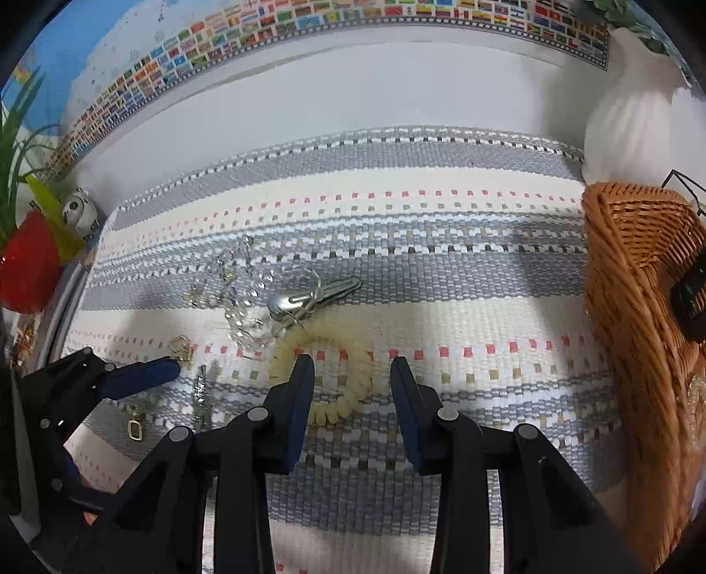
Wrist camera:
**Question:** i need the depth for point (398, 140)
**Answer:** 0.220 metres

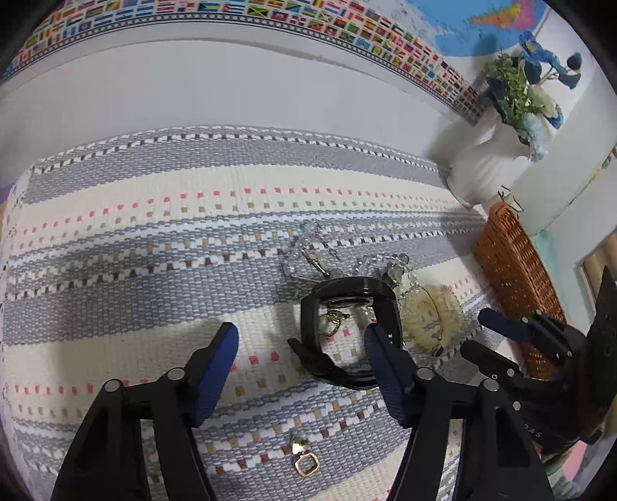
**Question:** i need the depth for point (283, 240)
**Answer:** 0.173 metres

